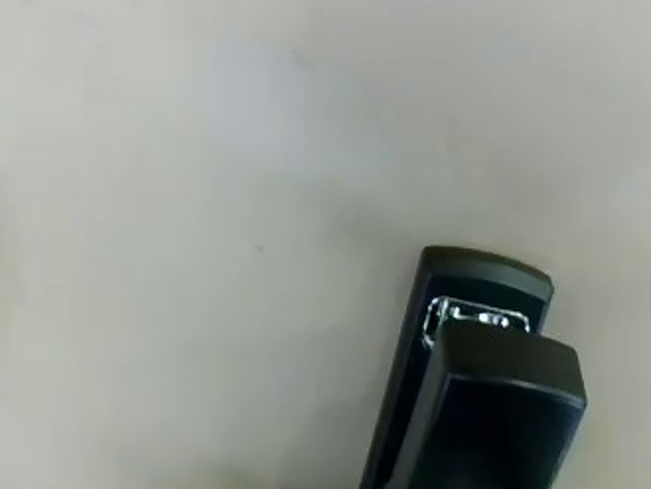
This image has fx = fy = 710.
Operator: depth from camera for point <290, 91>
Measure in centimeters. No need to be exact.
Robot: Roughly 17 centimeters.
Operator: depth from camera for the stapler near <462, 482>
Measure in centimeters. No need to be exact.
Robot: Roughly 13 centimeters.
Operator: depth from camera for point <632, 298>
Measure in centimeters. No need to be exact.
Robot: Roughly 17 centimeters.
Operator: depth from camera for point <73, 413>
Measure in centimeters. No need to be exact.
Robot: Roughly 19 centimeters.
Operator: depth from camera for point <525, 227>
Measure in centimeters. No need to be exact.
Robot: Roughly 17 centimeters.
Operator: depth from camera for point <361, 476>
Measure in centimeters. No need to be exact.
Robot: Roughly 18 centimeters.
